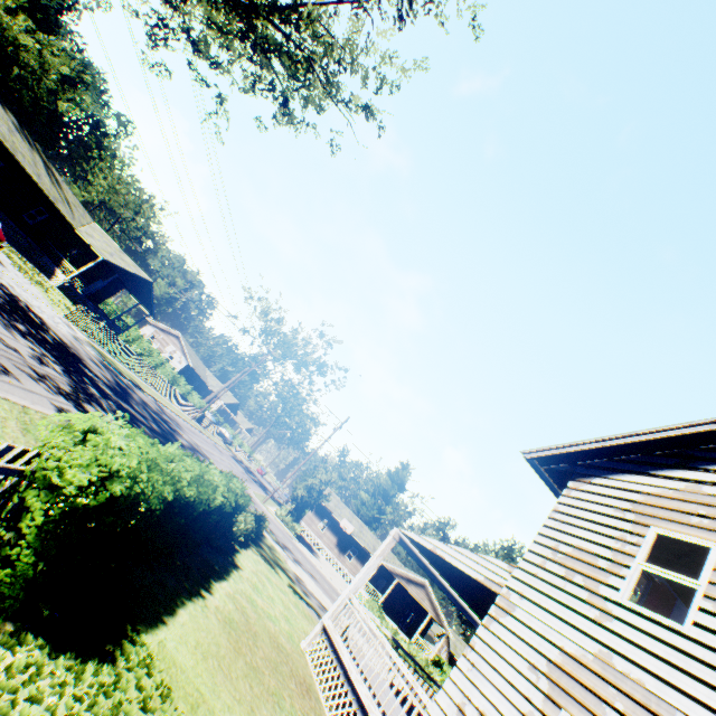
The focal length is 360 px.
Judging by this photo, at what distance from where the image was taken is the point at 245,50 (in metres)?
16.5

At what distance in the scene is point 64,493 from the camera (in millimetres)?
3600

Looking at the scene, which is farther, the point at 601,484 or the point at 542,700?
the point at 601,484

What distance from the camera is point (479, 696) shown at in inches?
254

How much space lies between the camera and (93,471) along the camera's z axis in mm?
3643

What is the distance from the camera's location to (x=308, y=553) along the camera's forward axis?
111ft

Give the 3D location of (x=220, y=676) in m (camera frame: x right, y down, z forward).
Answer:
(-2.30, 5.33, 6.00)

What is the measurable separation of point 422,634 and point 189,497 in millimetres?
50100

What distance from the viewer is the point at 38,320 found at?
598 inches

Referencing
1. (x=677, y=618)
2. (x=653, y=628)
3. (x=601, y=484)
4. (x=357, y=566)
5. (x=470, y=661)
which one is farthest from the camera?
(x=357, y=566)

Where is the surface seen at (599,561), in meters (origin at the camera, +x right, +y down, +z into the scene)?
(4.66, 3.93, 6.92)

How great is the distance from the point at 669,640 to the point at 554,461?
457cm

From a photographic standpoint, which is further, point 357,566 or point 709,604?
point 357,566

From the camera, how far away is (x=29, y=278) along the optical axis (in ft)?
73.7

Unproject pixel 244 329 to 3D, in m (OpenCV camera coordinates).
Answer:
(-16.06, -4.03, 50.62)

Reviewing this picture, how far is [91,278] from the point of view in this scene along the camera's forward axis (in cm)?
3841

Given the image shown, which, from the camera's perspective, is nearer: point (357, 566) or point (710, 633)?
point (710, 633)

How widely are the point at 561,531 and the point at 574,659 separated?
2.51m

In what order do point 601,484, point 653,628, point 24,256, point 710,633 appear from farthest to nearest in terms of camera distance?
point 24,256 → point 601,484 → point 653,628 → point 710,633

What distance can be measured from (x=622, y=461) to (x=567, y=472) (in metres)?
1.29

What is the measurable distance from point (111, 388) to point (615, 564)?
19.4 metres

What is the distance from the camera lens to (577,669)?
5793 mm

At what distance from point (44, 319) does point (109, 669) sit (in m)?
17.5
